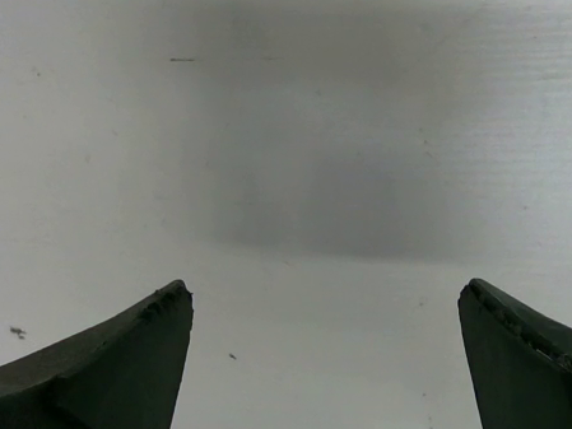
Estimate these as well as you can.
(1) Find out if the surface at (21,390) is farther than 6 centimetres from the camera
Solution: Yes.
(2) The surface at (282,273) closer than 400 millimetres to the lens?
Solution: Yes.
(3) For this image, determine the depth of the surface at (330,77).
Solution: Roughly 18.1 centimetres from the viewpoint.
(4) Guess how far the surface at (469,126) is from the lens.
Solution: Estimated at 17.9 centimetres.
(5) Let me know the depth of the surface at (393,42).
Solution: The camera is 16.9 centimetres from the surface at (393,42).
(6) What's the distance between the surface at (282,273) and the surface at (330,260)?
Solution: It comes to 2.5 centimetres.
